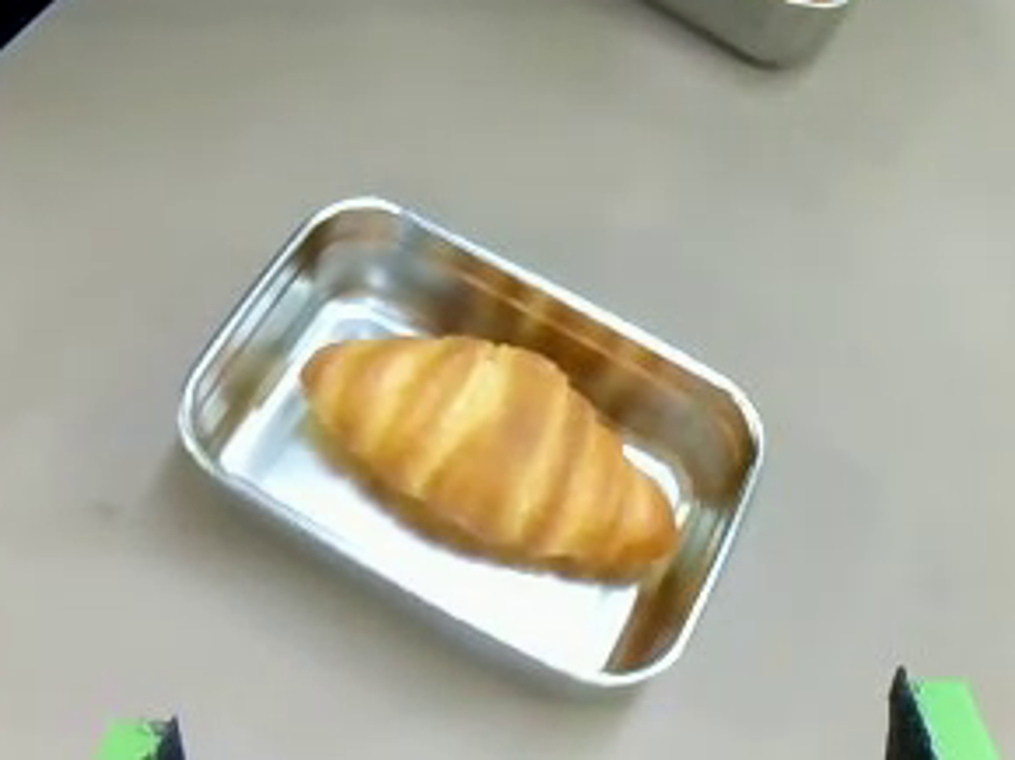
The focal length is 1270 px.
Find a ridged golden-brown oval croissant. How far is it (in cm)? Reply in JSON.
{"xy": [477, 436], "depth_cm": 43.6}
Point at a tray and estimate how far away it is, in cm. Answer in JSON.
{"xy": [365, 267], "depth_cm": 48.5}
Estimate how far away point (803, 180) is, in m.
0.588
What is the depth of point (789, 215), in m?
0.576
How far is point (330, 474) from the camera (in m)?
0.465
